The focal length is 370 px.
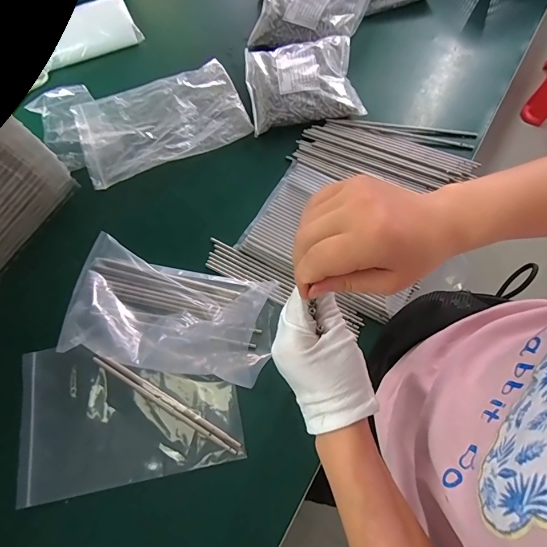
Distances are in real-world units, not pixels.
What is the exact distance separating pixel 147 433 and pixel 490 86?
2.623 ft

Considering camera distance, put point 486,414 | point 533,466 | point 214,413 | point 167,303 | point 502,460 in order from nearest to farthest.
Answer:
1. point 533,466
2. point 502,460
3. point 486,414
4. point 214,413
5. point 167,303

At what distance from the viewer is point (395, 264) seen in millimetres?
222

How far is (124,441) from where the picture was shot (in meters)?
0.486

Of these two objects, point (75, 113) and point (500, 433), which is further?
point (75, 113)

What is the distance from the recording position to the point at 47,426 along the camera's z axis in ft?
1.615

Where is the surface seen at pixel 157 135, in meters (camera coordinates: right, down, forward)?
(-0.203, -0.242, 0.641)

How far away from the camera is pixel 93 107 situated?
657 mm

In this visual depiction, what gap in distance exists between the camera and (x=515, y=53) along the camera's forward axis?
2.243ft

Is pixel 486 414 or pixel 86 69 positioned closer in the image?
pixel 486 414

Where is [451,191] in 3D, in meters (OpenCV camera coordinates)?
(0.123, -0.057, 0.253)

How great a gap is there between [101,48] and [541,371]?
85.3 cm

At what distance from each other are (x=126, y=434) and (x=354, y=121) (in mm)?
595

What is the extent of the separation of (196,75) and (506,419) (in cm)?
70.1

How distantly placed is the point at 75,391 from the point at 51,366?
0.052 metres

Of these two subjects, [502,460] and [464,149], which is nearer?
[502,460]

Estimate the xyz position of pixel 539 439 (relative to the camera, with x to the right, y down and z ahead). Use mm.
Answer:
(140, 87, 191)

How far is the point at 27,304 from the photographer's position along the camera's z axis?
2.488 feet

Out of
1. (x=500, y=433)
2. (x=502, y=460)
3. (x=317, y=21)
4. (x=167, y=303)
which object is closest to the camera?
(x=502, y=460)

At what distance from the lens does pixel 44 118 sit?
0.635 meters

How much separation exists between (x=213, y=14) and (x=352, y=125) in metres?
0.503

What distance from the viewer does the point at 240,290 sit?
0.539 m

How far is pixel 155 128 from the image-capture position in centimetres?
64.8
